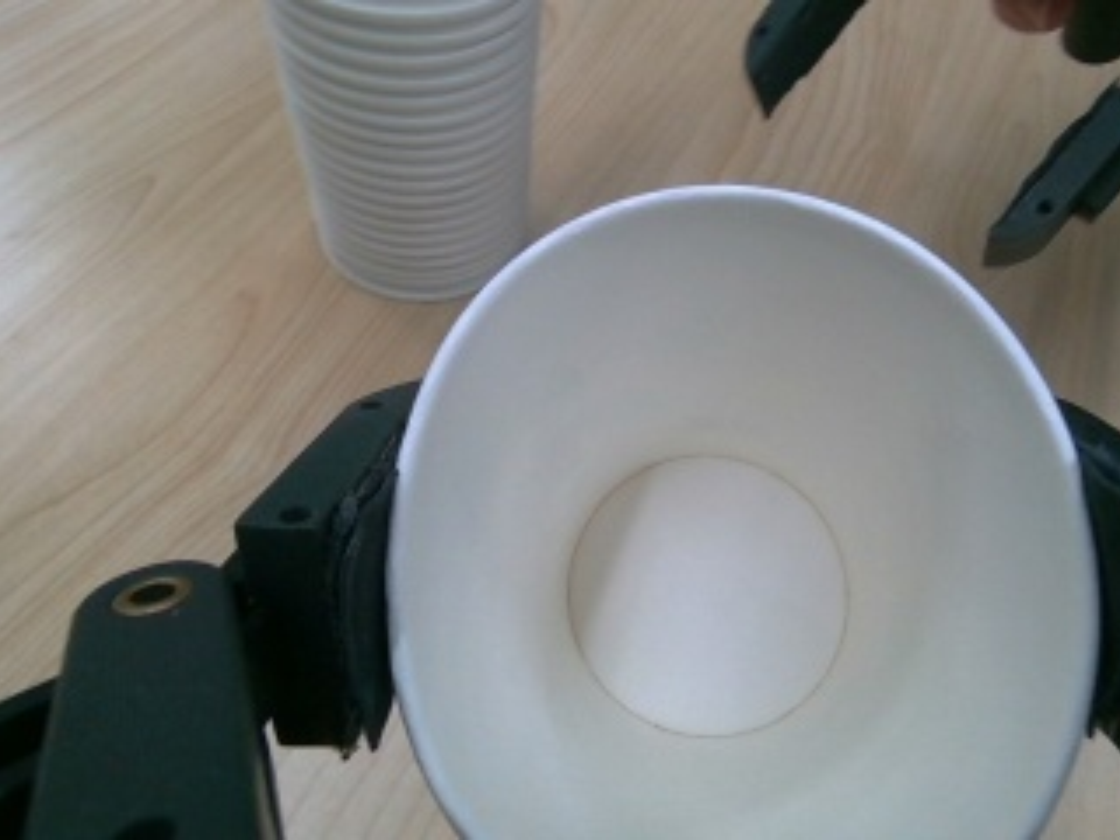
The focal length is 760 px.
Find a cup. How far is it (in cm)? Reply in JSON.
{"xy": [726, 526], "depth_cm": 11.3}
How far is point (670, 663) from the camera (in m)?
0.11
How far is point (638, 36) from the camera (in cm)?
35.5
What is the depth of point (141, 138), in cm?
27.6
